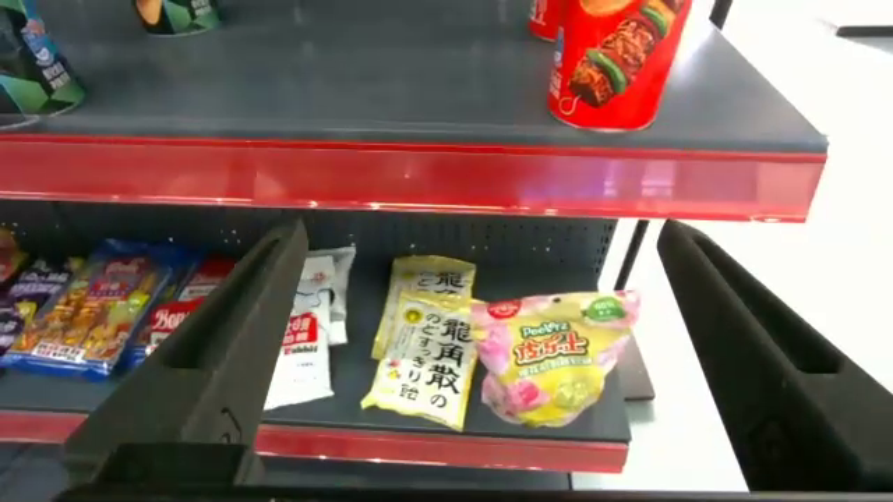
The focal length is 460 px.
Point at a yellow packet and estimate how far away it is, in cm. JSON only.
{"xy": [426, 367], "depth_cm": 61.1}
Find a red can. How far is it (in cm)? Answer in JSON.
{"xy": [540, 27], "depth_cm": 36.3}
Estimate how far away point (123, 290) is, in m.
0.69
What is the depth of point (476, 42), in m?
0.37
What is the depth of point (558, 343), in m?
0.50
